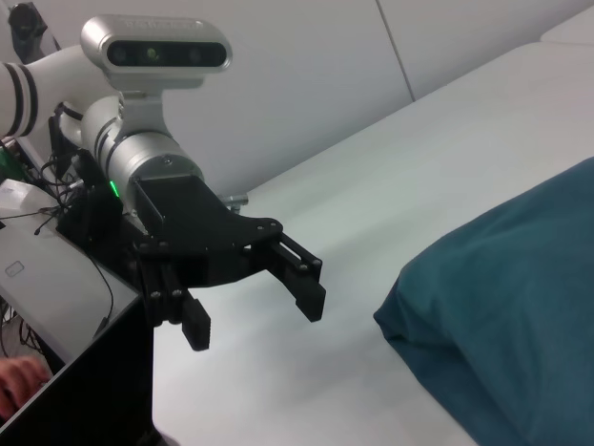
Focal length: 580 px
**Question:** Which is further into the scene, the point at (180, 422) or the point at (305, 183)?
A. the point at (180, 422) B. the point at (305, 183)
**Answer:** B

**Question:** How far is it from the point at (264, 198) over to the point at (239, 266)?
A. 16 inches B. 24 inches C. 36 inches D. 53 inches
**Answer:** A

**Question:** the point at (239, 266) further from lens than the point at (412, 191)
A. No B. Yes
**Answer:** A

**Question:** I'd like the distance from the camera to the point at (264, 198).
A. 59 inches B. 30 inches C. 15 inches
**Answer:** B

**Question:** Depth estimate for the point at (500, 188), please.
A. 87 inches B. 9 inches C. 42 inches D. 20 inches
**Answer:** D

